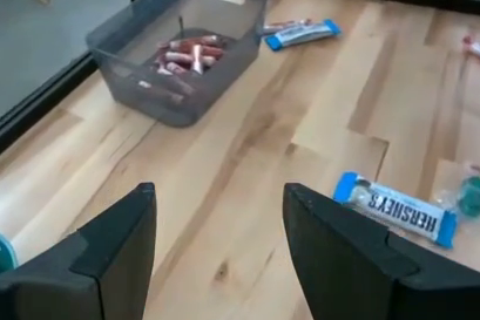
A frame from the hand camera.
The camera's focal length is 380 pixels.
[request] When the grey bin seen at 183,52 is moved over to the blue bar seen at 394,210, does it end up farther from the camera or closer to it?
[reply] closer
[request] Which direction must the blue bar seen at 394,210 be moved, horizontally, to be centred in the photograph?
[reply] left
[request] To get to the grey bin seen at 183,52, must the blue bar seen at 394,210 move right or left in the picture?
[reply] left
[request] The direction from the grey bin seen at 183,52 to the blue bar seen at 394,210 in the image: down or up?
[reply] down
